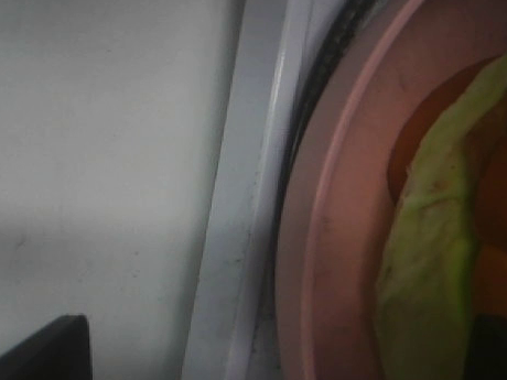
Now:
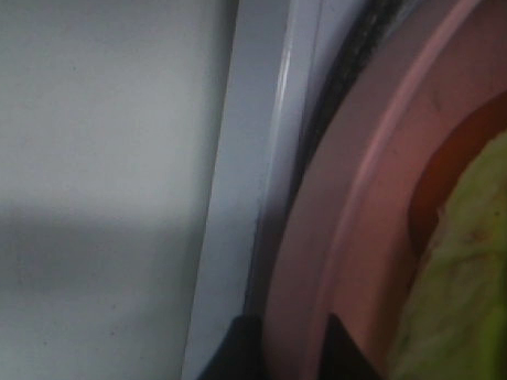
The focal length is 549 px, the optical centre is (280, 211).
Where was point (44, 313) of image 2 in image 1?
[76, 255]
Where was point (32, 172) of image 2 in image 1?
[68, 137]
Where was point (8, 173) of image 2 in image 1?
[49, 137]
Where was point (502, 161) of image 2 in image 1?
[449, 129]
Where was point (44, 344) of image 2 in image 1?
[75, 281]
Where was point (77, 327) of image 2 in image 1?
[102, 269]
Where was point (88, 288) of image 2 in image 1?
[112, 236]
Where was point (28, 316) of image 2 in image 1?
[63, 257]
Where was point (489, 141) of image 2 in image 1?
[440, 114]
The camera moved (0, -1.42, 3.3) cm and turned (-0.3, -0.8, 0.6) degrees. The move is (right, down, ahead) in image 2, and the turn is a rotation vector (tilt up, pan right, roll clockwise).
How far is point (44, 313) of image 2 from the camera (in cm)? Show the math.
Same point in image 1: (76, 255)
Lens distortion: small
Corrected for the turn = (76, 255) rotated by (0.3, 0.8, -0.6) degrees = (85, 254)
Parallax in y = 254 − 313 = -59 px
Pixels from centre = 254 − 211 = 43 px
Depth = (focal length × move down − pixels from centre × move ahead) ÷ parallax = (549 × (-1.42) − 43 × 3.3) ÷ (-59) = (-779.58 − 141.9) ÷ (-59) = -921.48 ÷ (-59) = 15.6 cm
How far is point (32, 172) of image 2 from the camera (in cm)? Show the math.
Same point in image 1: (68, 137)
Lens distortion: small
Corrected for the turn = (68, 137) rotated by (0.3, 0.8, -0.6) degrees = (76, 137)
Parallax in x = 76 − 32 = 44 px
Pixels from centre = 76 − 280 = -204 px
Depth = (focal length × move right − pixels from centre × move ahead) ÷ parallax = (549 × 0 − (-204) × 3.3) ÷ 44 = (0 − (-673.2)) ÷ 44 = 673.2 ÷ 44 = 15.3 cm
